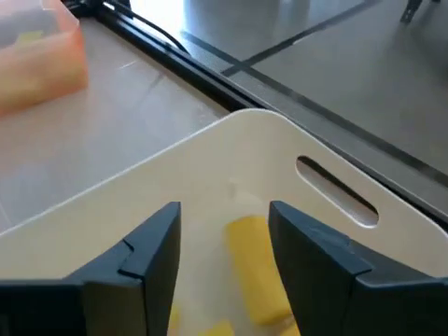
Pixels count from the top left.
* **end effector lateral offset to the yellow block located at (247, 233):** Right 1.6cm
* **the yellow block located at (247, 233) distance along gripper axis:** 6.4cm
